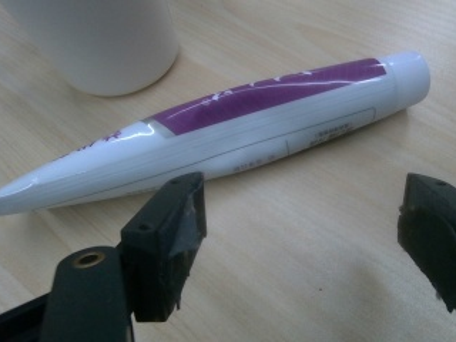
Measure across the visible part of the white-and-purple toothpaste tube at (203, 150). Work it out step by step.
True size ≈ 3.4 cm
Endpoints: (189, 102), (211, 178)
Size in the image = √((211 - 189)² + (178 - 102)²) = 79 px
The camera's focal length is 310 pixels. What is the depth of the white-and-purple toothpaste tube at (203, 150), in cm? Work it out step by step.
Distance from the camera = focal length × true size / size in the image = 310 × 3.4 / 79 = 13.3 cm
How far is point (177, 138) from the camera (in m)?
0.13
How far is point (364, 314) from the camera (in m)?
0.12
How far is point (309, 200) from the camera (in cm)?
14.2
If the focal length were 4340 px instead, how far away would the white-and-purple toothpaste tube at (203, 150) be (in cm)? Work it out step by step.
Distance from the camera = focal length × true size / size in the image = 4340 × 3.4 / 79 = 186.8 cm
